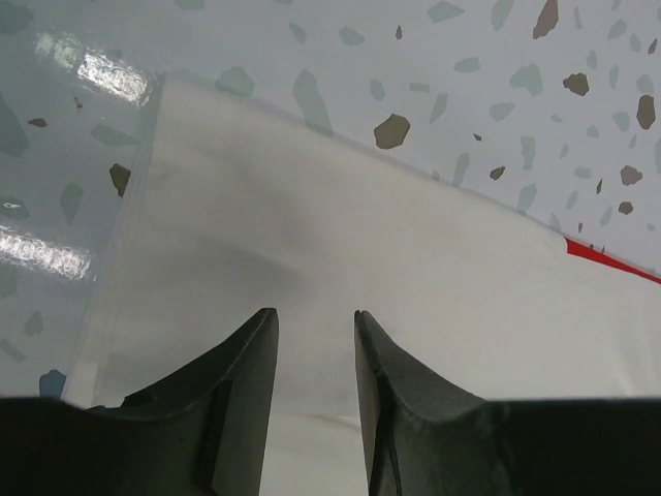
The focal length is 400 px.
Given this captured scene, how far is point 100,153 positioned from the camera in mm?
147

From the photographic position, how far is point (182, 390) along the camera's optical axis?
7.7cm

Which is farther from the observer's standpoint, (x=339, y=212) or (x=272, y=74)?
(x=339, y=212)

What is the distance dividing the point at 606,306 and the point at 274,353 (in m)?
0.249

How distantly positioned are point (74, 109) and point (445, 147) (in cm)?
15.7

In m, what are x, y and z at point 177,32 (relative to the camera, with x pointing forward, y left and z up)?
(0.146, 0.059, 0.080)

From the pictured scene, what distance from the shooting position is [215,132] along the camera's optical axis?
160 mm

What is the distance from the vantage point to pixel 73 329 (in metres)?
0.159

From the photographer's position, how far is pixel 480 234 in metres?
0.220

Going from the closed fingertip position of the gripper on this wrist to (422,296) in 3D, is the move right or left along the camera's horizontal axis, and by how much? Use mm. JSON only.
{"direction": "right", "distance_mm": 54}

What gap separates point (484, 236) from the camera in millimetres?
221

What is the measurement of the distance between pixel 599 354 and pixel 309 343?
0.224 meters

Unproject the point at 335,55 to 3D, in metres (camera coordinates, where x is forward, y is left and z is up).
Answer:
(0.169, 0.001, 0.082)

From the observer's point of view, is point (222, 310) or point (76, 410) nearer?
point (76, 410)

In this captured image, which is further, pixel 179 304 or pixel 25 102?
pixel 179 304

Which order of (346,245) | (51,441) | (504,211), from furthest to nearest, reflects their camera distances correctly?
(504,211)
(346,245)
(51,441)

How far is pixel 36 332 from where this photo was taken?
155mm

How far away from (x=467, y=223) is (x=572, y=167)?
0.254 ft

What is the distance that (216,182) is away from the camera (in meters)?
0.164

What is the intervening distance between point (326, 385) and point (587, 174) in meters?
0.195

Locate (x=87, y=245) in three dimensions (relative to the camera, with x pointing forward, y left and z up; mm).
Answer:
(153, 96, 2)

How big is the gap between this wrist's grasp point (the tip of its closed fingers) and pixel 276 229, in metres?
0.049

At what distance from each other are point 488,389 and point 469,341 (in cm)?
4.2

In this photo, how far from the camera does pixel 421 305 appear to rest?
0.217 m

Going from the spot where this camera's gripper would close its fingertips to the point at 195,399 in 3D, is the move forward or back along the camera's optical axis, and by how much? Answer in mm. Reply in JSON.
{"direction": "back", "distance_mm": 78}

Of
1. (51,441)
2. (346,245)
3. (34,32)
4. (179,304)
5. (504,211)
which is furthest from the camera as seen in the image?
(504,211)

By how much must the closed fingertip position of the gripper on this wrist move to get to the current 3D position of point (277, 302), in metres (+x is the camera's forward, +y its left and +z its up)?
(0.038, 0.020, 0.001)
